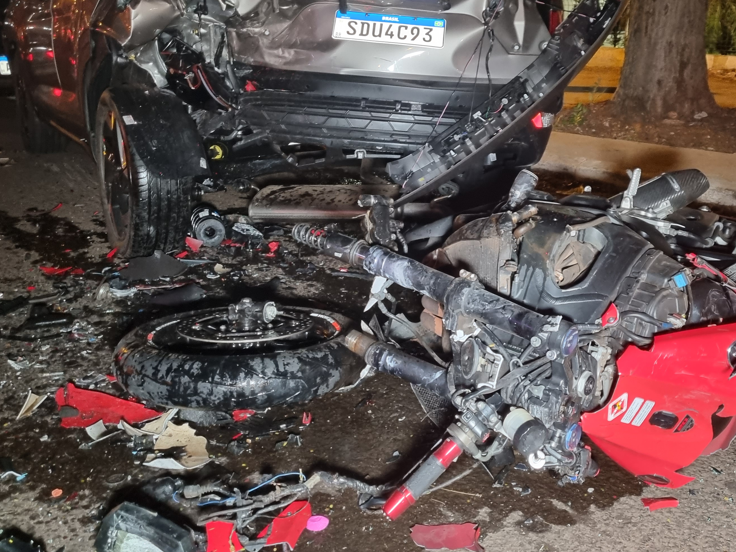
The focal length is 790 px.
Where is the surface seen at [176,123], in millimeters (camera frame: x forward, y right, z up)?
(3697, -888, 712)

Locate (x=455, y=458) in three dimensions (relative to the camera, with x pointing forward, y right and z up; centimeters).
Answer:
(221, 24, -50)

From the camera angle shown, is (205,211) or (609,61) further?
(609,61)

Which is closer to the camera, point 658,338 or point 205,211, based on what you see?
point 658,338

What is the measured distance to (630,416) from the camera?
2.14 meters

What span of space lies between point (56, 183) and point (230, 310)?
3.50 m

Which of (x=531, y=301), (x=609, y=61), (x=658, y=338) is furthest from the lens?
(x=609, y=61)

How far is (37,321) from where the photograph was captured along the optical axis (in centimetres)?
361

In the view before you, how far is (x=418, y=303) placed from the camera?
361cm

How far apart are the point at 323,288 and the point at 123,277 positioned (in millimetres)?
994

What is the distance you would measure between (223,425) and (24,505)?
0.64 m

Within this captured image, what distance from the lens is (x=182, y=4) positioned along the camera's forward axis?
11.9 feet

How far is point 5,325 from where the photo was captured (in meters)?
3.58

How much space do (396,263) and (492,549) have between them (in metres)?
0.93

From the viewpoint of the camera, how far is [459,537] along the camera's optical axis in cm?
215

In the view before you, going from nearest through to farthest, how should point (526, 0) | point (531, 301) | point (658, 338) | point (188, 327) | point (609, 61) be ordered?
point (658, 338), point (531, 301), point (188, 327), point (526, 0), point (609, 61)

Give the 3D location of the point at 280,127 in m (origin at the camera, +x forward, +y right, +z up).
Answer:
(3.73, -0.41, 0.71)

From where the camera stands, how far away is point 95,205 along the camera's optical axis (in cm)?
540

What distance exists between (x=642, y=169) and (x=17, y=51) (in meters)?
4.83

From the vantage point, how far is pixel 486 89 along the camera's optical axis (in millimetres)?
3748

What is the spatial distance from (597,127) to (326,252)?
509cm

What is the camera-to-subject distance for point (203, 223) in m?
4.12
